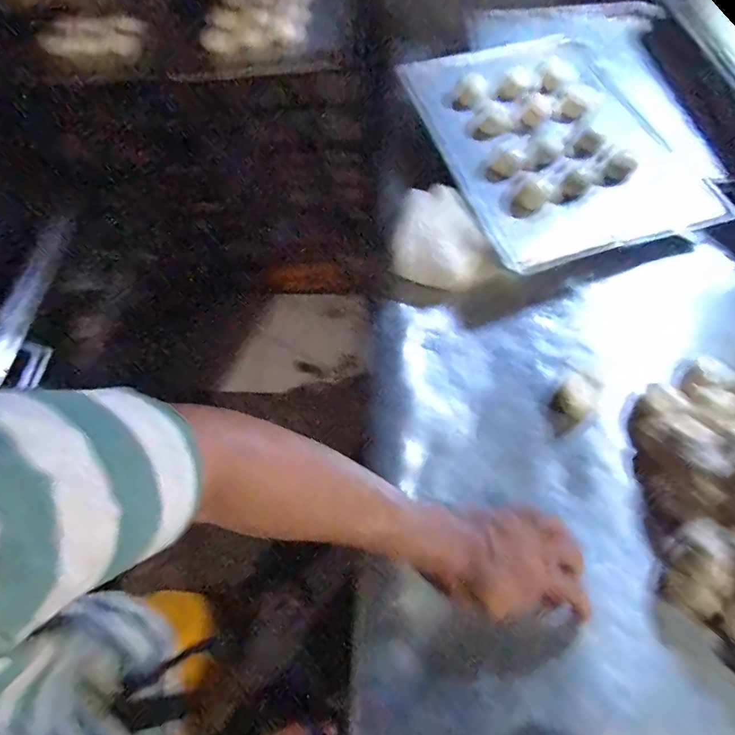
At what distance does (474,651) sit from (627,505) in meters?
0.22

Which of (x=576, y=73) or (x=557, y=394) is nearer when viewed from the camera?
(x=557, y=394)

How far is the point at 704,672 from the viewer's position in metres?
0.39

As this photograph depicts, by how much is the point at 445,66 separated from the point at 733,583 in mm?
802

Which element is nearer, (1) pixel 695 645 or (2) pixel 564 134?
(1) pixel 695 645

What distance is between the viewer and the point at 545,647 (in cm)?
41.2

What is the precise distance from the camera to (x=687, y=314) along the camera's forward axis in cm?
56.8

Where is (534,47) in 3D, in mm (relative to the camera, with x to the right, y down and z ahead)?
(277, -533, 720)

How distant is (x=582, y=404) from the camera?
0.51 metres

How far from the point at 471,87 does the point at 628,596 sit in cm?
71.3

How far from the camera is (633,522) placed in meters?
0.46

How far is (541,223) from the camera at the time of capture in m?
0.58

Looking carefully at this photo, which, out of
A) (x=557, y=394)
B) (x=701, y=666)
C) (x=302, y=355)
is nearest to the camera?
(x=701, y=666)

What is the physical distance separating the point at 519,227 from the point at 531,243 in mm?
30

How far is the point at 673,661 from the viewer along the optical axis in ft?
1.33

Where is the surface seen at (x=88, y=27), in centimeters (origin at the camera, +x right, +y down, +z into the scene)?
(-53.2, -65.0, 84.0)

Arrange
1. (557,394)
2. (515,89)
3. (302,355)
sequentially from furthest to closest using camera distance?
1. (515,89)
2. (302,355)
3. (557,394)

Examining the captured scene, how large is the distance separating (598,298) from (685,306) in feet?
0.36

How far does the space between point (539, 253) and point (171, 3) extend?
876 millimetres

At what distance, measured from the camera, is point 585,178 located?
0.59 metres

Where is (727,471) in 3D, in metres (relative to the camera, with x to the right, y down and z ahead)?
(0.344, 0.099, 0.415)

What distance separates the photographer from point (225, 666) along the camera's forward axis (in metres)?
0.47
